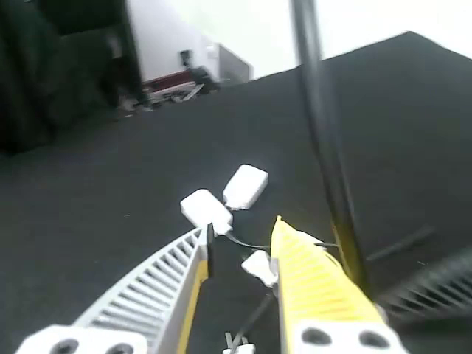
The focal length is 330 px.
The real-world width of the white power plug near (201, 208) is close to 3.8 centimetres.
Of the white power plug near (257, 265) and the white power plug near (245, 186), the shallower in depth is the white power plug near (257, 265).
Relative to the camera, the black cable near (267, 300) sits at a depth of 30.8 centimetres.
